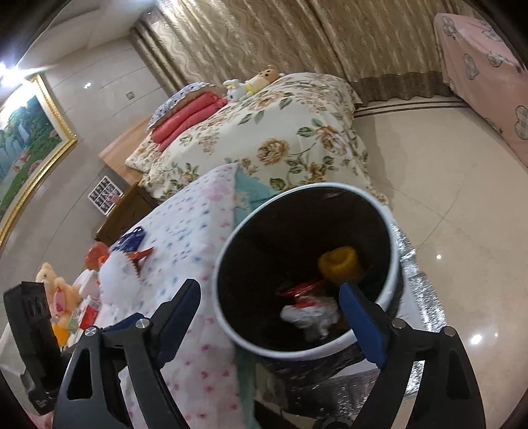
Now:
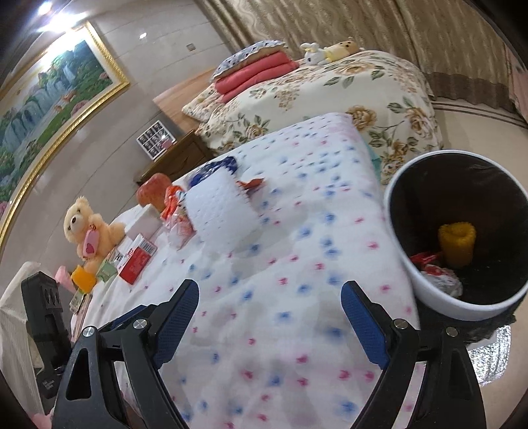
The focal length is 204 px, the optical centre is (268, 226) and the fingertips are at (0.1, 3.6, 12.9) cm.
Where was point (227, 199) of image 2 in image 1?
[115, 277]
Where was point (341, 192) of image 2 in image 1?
[180, 260]
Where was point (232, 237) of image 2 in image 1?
[127, 298]
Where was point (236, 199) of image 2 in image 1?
[119, 276]
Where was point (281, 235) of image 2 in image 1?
[152, 294]
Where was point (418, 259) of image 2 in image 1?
[291, 293]
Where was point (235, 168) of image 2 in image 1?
[141, 237]
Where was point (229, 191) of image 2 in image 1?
[116, 270]
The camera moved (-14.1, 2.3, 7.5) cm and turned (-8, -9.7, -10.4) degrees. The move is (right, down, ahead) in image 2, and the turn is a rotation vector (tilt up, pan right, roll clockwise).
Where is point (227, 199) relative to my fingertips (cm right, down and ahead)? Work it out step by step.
Same point in image 1: (115, 277)
Lens distortion: too large to triangulate
Depth by eye ≈ 17.9 cm
Right of the camera = (x - centre x) * depth / focal length = (227 - 268) * 17.9 / 204 = -3.6 cm
Down from the camera = (y - centre y) * depth / focal length = (199 - 226) * 17.9 / 204 = -2.4 cm
Offset = (right, down, depth) - fingertips = (-3.6, -2.4, 17.9) - (0.1, 3.6, 12.9) = (-3.7, -6.0, 5.0) cm
Would closing now pinch that exact spot? no
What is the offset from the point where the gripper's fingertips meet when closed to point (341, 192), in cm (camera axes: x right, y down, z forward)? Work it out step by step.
Same point in image 1: (180, 260)
Lens distortion: too large to triangulate
Depth by eye ≈ 18.8 cm
Right of the camera ≈ 7.1 cm
Down from the camera ≈ -3.4 cm
Offset = (right, down, depth) - fingertips = (7.1, -3.4, 18.8) - (0.1, 3.6, 12.9) = (7.0, -7.0, 5.9) cm
Would closing now pinch that exact spot? no
